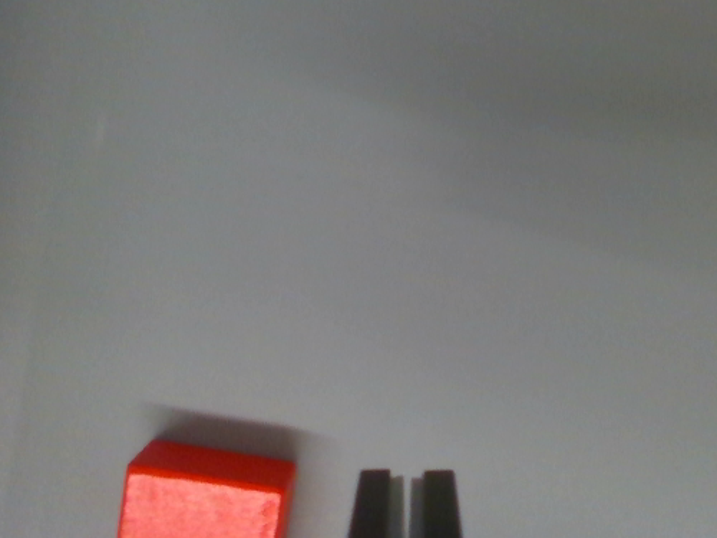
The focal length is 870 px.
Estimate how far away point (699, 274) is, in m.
0.253
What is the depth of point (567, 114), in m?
0.251
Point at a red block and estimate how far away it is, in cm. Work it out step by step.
Pixel: (185, 491)
Endpoints: (126, 486), (288, 509)
Apparent size = sqrt((288 - 126)^2 + (509 - 486)^2) = 164 px
Real size: about 4.4 cm
Depth = focal length * real size / apparent size = 870 * 4.4 / 164 = 23.3 cm
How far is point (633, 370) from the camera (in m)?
0.256
